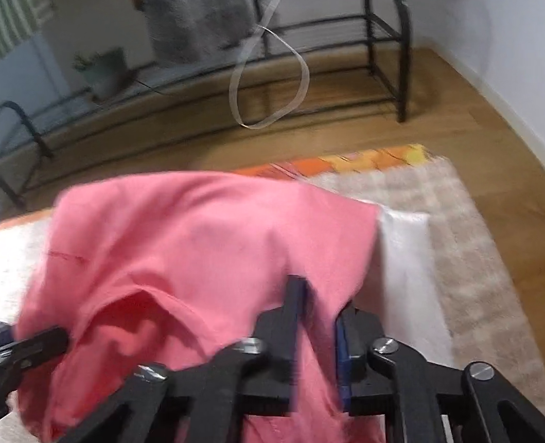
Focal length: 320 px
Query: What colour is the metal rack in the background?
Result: Black
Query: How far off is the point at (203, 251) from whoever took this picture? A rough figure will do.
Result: The camera depth at the point at (203, 251) is 16 cm.
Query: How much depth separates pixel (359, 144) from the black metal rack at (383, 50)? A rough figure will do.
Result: Taking pixel (359, 144) as the reference, the black metal rack at (383, 50) is farther away by 24 cm.
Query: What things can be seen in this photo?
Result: A piece of cloth, black gripper parts, a metal rack, a pale cable, a patterned mat or cover and a wood-look floor are in view.
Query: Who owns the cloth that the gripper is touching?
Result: The photo can't tell us who owns the cloth.
